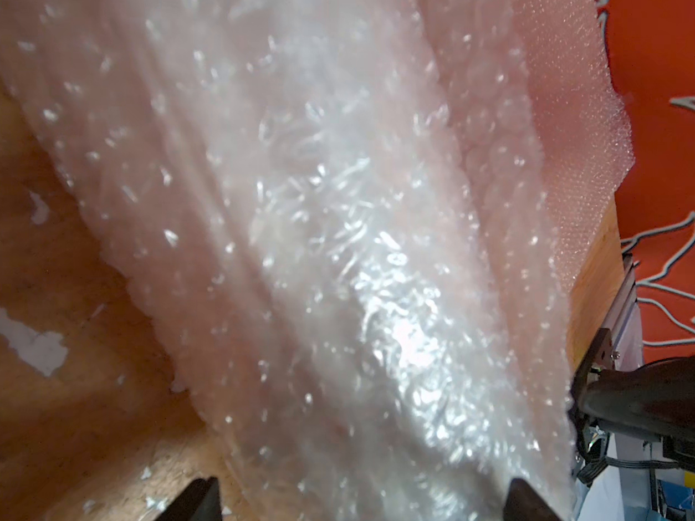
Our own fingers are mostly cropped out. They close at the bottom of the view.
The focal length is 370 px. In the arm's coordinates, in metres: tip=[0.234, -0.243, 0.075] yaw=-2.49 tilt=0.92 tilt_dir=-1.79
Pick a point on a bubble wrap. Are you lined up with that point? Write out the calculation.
Bubble wrap: at (296, 152)
Where the gripper would land if lowered straight down: (250, 443)
Gap right in the image ~ -0.032 m, after correcting for the viewing angle (in raw pixels, the point is right of the landing spot)
Gap up in the image ~ 0.071 m
Image right, in the arm's axes = (cos(yaw), sin(yaw)) = (cos(-2.49), sin(-2.49)) = (-0.795, -0.606)
Image up, in the arm's axes = (-sin(yaw), cos(yaw)) = (0.606, -0.795)
Move = gap right * image right + gap up * image up = -0.032 * (-0.795, -0.606) + 0.071 * (0.606, -0.795) = (0.068, -0.037) m
Target = tip + move = (0.234, -0.243) + (0.068, -0.037) = (0.302, -0.280) m
Length of the move = sqrt(0.068**2 + (-0.037)**2) = 0.077 m
Lined up (within 0.02 m)? 0.077 >= 0.02, so no
